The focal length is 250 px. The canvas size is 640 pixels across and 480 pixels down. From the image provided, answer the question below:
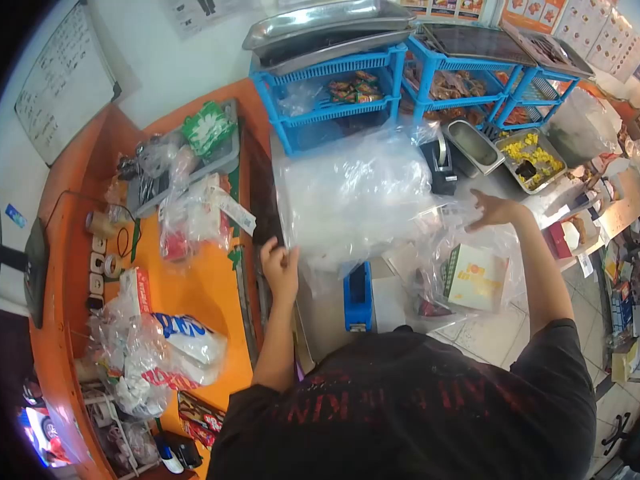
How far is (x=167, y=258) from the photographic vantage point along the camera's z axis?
0.61m

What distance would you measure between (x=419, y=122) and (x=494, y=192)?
312 millimetres

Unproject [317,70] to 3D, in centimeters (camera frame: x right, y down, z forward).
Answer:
(-1.5, -32.5, 39.3)

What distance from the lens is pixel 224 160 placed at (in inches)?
23.90

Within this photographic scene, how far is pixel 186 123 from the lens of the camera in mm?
644

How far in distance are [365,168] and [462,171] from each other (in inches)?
10.40

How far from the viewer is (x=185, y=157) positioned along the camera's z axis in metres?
0.62

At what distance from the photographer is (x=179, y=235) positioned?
584 millimetres

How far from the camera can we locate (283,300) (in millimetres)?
462

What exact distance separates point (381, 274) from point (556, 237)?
534 mm

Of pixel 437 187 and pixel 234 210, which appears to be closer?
pixel 437 187

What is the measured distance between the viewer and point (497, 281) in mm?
355

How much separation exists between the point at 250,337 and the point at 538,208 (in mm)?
879

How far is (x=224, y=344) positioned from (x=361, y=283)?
37.0 cm

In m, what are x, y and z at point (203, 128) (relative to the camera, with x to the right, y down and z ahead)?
(-0.353, -0.323, 0.615)

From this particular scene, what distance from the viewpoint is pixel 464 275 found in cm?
37.2

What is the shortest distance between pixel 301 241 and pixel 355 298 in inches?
7.42

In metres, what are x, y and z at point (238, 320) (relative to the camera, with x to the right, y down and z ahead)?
(-0.212, 0.203, 0.584)

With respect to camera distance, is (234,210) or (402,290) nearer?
(402,290)

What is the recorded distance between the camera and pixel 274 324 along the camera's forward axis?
17.45 inches
